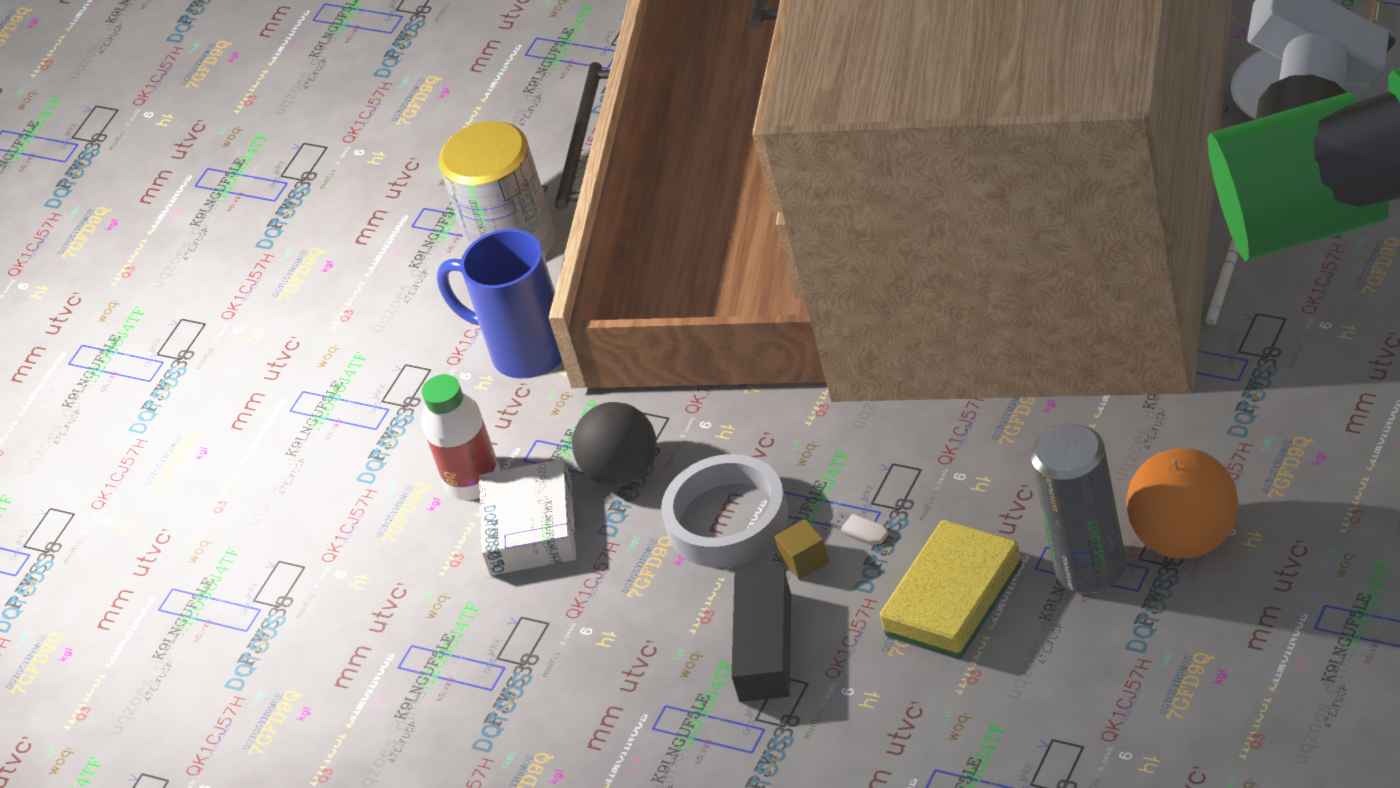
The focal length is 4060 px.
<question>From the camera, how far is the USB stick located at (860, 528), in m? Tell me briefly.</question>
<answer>Estimated at 3.06 m.</answer>
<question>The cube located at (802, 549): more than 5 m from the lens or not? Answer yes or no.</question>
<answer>No.</answer>
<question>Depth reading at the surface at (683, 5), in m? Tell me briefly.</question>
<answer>Maybe 3.51 m.</answer>
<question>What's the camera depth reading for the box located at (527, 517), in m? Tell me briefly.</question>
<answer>About 3.11 m from the camera.</answer>
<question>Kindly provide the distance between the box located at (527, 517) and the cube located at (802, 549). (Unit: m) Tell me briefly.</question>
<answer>That's roughly 0.22 m.</answer>
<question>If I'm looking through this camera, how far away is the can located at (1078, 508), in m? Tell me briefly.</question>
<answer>Close to 2.91 m.</answer>
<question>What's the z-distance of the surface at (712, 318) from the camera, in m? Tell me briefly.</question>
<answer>The surface at (712, 318) sits about 3.15 m away.</answer>
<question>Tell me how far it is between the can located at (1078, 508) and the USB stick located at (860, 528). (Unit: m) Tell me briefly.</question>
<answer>Around 0.21 m, point to point.</answer>
